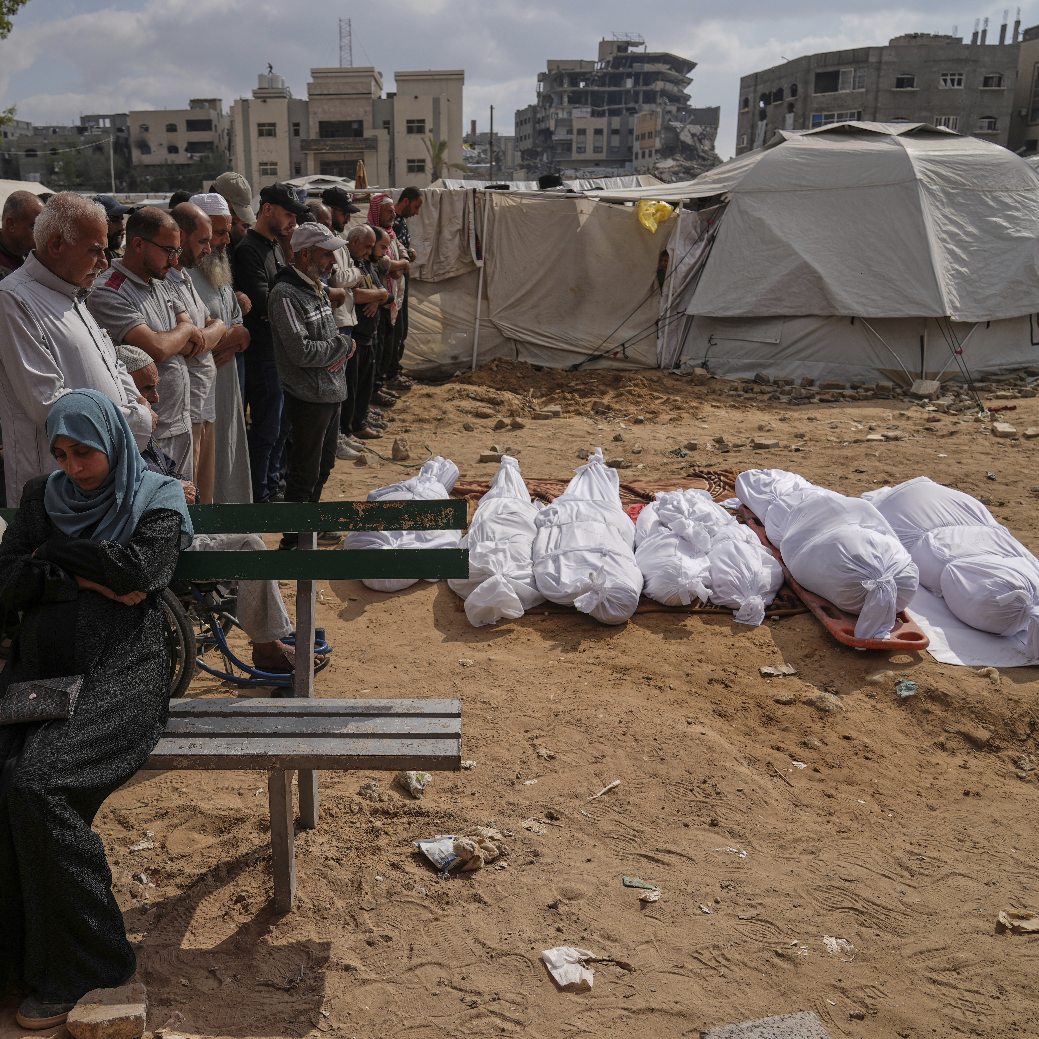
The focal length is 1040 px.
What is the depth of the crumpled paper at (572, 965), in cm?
234.5
